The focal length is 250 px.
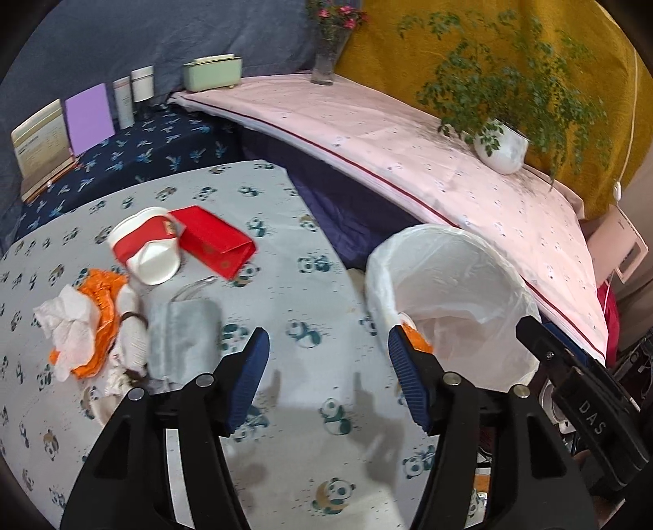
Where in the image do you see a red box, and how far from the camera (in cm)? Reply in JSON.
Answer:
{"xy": [216, 245], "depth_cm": 21.1}

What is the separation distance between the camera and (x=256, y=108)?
0.472 metres

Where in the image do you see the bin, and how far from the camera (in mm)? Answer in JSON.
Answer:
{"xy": [449, 294], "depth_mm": 397}

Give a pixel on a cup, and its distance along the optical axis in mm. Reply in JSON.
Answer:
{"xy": [147, 251], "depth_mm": 197}

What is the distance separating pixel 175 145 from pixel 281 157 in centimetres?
30.5

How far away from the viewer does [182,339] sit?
0.581 feet

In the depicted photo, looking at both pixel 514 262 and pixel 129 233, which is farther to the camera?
pixel 514 262

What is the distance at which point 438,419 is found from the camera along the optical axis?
0.061m

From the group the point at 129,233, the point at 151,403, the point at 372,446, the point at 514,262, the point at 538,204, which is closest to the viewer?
the point at 151,403

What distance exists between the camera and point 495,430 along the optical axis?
2.23 inches

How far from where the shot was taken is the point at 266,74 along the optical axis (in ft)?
2.776

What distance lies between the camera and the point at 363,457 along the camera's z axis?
0.156 m

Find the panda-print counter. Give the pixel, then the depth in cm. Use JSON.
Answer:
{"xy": [286, 285], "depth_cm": 25.2}

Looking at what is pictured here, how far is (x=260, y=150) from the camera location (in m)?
0.690

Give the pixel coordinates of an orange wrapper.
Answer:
(102, 322)

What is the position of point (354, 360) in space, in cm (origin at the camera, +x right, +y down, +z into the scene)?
(2.3, 8.4, 21.0)

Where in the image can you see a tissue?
[67,326]

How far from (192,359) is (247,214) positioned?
198 millimetres

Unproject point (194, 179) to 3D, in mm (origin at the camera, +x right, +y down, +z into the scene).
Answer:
(-212, -135, 344)

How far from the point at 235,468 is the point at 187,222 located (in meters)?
0.225

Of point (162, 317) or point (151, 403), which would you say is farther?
point (162, 317)

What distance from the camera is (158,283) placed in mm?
223

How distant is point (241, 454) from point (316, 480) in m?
0.061
